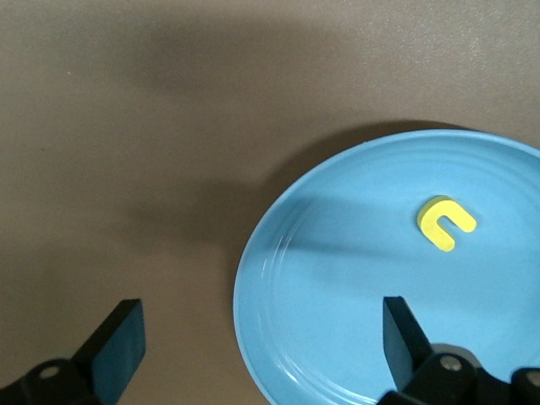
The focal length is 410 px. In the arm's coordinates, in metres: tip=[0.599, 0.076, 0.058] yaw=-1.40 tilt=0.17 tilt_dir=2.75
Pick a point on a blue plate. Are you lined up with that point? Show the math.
Blue plate: at (371, 299)
Going straight down, the gripper lands at: (277, 244)
Offset right in the picture: about 0.050 m
Offset up in the picture: about -0.037 m
Picture right, in the arm's axes = (cos(yaw), sin(yaw)) = (cos(-1.40), sin(-1.40)) = (0.170, -0.985)
Picture up, in the arm's axes = (-sin(yaw), cos(yaw)) = (0.985, 0.170)
Move = offset right * picture right + offset up * picture up = 0.050 * (0.170, -0.985) + (-0.037) * (0.985, 0.170) = (-0.028, -0.056) m
Goal = tip + move = (0.599, 0.076) + (-0.028, -0.056) = (0.571, 0.020) m
Distance to move = sqrt((-0.028)^2 + (-0.056)^2) = 0.063 m
Lined up (within 0.02 m)? 0.063 >= 0.02, so no
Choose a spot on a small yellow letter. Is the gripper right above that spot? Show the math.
Small yellow letter: at (431, 219)
Going straight down, the gripper lands at: (277, 244)
Offset right in the picture: about 0.077 m
Offset up in the picture: about 0.015 m
Picture right, in the arm's axes = (cos(yaw), sin(yaw)) = (cos(-1.40), sin(-1.40)) = (0.170, -0.985)
Picture up, in the arm's axes = (-sin(yaw), cos(yaw)) = (0.985, 0.170)
Move = offset right * picture right + offset up * picture up = 0.077 * (0.170, -0.985) + 0.015 * (0.985, 0.170) = (0.028, -0.073) m
Goal = tip + move = (0.599, 0.076) + (0.028, -0.073) = (0.627, 0.003) m
Distance to move = sqrt(0.028^2 + (-0.073)^2) = 0.078 m
Lined up (within 0.02 m)? 0.078 >= 0.02, so no
